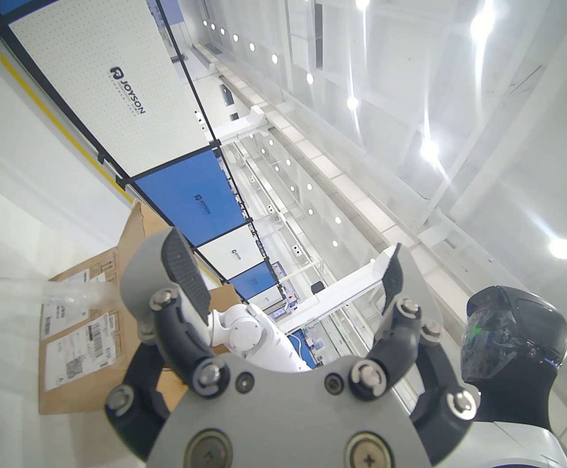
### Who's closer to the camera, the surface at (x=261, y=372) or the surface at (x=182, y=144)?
surface at (x=261, y=372)

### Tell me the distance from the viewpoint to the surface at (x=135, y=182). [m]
2.33

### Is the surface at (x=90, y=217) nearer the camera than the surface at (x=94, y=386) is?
no

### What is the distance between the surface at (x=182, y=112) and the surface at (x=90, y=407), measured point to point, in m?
2.40

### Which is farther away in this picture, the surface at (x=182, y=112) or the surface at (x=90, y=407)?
surface at (x=182, y=112)

